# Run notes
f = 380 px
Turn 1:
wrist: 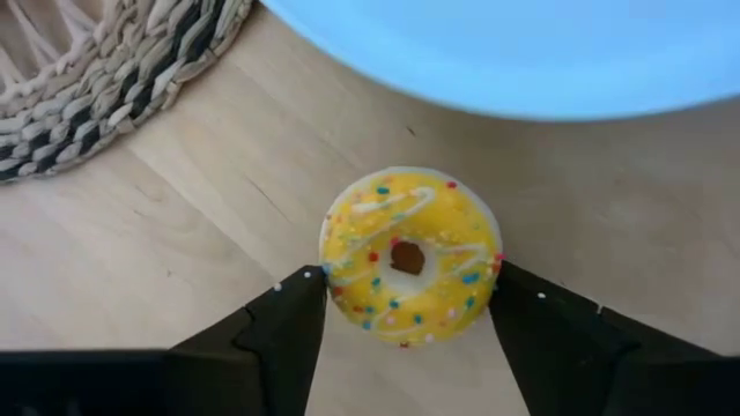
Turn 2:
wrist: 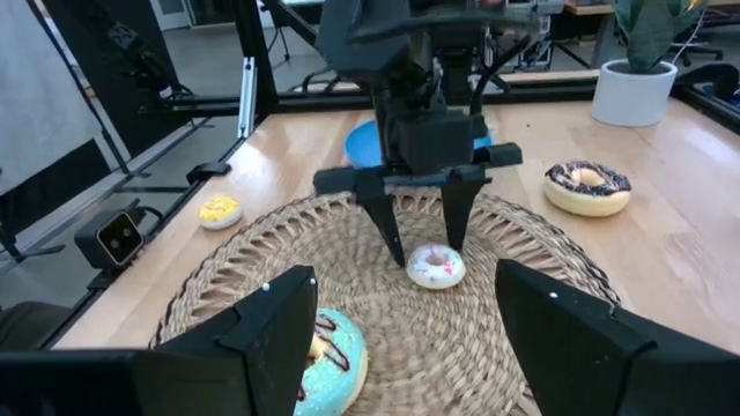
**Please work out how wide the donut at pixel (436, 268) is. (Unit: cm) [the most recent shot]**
4.7cm

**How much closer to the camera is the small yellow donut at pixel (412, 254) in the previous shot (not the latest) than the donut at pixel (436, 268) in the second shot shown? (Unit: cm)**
20.8cm

